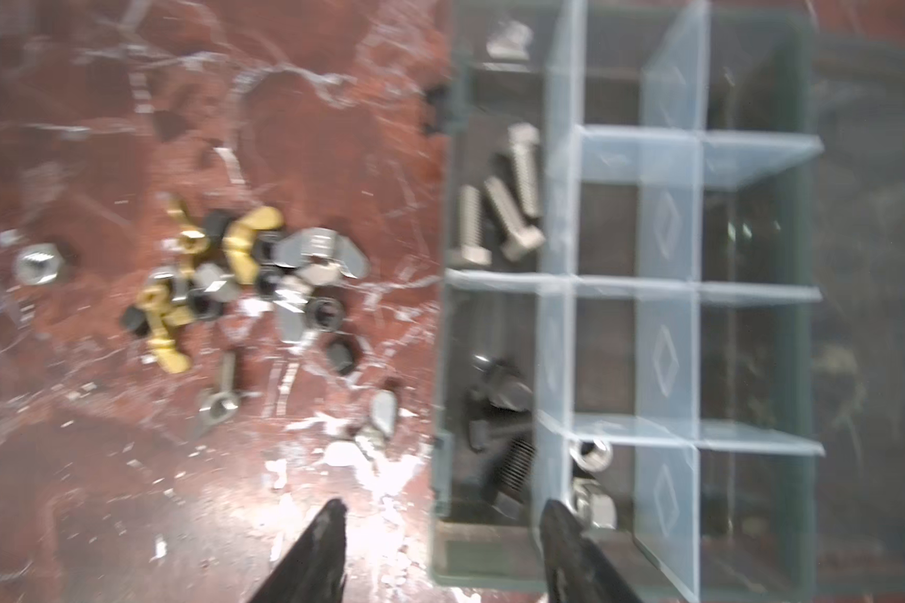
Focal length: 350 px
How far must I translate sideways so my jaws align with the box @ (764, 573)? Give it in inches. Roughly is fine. Right: 7 inches
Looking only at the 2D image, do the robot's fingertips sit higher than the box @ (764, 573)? Yes
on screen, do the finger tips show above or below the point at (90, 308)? Below
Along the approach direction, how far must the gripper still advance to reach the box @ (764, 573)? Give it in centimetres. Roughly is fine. 5 centimetres
